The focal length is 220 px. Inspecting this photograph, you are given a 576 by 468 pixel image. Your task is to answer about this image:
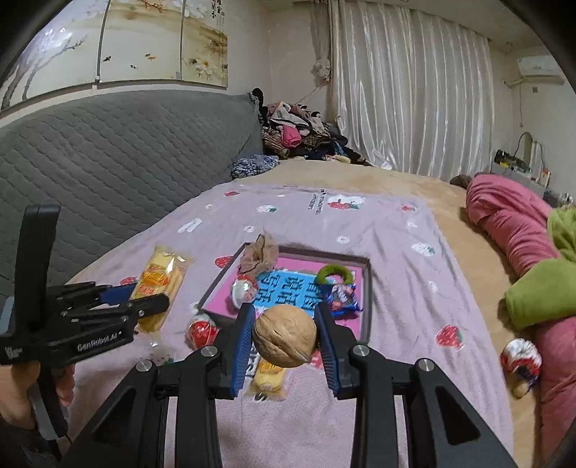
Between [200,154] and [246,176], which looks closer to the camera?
[200,154]

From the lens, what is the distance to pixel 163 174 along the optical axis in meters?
0.806

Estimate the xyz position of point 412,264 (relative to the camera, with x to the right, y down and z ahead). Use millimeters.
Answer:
(309, 30, 481)

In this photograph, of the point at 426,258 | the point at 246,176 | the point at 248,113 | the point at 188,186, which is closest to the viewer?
the point at 426,258

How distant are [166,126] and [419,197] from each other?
1.231 metres

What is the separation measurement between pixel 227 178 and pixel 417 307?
1.203 meters

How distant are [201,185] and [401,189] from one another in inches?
40.58

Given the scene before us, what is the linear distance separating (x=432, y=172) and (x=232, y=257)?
266.4cm

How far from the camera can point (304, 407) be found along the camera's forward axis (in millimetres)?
237

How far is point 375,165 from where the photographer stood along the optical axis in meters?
2.076

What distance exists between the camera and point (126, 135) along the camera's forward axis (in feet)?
1.935

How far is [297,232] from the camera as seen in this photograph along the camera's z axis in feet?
2.026

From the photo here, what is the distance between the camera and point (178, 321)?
368 mm

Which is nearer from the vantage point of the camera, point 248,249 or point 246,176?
point 248,249

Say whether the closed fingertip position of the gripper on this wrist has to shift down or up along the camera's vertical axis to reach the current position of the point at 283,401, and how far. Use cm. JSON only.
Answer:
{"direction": "down", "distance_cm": 16.4}

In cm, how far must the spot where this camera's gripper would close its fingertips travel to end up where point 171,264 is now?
14.4

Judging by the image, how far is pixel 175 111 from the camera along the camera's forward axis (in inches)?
31.90

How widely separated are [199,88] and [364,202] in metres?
1.356

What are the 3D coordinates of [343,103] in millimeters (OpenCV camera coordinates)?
(648, -1667, 2030)

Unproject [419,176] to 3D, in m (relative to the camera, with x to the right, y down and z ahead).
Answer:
(0.945, -0.534, 1.301)

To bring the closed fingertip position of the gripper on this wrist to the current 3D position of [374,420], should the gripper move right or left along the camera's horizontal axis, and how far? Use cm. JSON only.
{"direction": "right", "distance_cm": 2.2}

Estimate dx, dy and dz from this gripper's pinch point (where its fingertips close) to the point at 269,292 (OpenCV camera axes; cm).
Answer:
(-3.5, 4.6, 30.7)

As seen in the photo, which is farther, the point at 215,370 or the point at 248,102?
the point at 248,102

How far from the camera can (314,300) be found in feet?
1.366

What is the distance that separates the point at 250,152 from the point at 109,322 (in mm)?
1590

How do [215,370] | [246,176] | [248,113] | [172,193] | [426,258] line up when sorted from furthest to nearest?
[248,113], [246,176], [172,193], [426,258], [215,370]

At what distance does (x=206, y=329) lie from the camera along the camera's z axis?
319 millimetres
